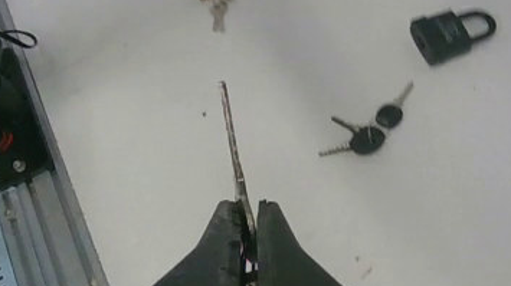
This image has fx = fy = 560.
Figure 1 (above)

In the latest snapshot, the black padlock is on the right.
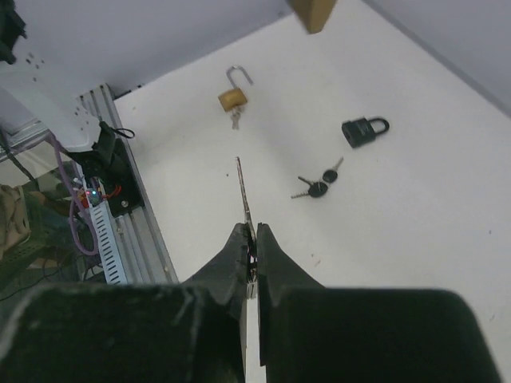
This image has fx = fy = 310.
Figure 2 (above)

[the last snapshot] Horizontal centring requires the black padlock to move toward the left.
